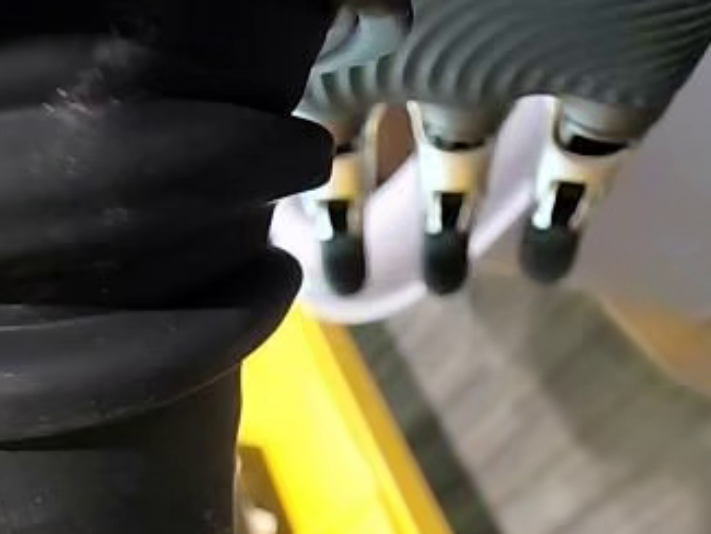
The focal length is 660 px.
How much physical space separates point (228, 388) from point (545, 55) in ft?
0.208

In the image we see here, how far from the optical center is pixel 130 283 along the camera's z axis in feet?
0.183

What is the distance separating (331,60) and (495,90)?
3.4cm

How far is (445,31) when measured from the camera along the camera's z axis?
92mm

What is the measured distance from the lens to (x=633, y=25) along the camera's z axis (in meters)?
0.092

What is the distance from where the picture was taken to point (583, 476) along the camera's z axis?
0.622 meters

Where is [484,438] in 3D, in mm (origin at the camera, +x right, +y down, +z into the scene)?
(141, 186, 703)

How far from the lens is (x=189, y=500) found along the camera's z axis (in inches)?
2.63

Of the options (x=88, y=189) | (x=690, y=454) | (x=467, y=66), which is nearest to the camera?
(x=88, y=189)

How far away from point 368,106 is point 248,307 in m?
0.054

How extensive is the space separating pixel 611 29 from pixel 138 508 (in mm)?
82

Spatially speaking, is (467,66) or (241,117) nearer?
(241,117)

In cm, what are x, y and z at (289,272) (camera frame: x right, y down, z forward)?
(-0.7, 0.1, 7.1)

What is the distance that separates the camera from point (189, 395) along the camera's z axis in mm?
63

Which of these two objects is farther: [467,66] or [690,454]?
[690,454]

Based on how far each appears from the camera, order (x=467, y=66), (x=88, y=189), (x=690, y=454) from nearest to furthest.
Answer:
(x=88, y=189), (x=467, y=66), (x=690, y=454)

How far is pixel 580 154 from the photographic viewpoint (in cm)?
13.5

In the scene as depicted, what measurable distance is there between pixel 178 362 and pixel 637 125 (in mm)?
94

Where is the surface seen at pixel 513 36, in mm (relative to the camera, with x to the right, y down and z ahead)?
(20, -29, 92)

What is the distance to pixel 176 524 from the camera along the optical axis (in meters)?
0.066

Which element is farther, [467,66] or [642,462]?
[642,462]

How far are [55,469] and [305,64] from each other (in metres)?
0.043

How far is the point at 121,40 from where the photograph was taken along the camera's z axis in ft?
0.167
